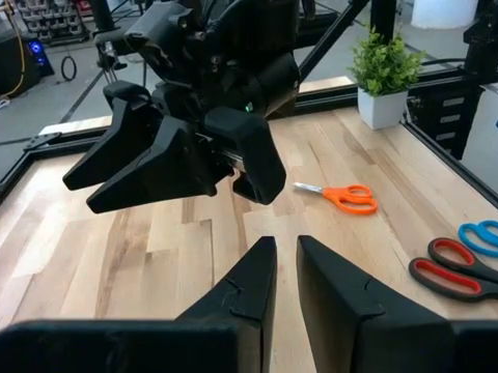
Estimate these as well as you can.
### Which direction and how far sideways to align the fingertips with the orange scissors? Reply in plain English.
The horizontal offset in the image from the tool tip to the orange scissors is 5.0 in to the right.

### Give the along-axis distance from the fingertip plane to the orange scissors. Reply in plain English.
In the pointing direction, the distance still to close between the jaws and the orange scissors is 13.6 in.

